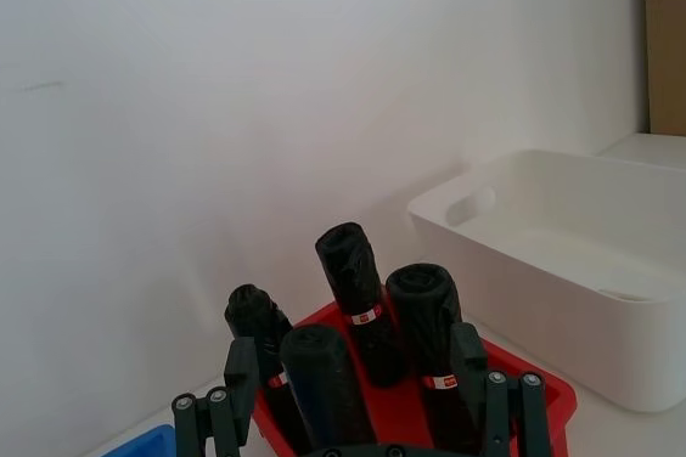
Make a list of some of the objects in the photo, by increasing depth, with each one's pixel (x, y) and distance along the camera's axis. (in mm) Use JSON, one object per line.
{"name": "black plastic bag roll", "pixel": [320, 371], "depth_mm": 277}
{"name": "black plastic bag roll", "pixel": [423, 297], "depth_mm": 301}
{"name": "black plastic bag roll", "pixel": [249, 311], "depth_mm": 355}
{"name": "black plastic bag roll", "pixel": [347, 258], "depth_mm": 392}

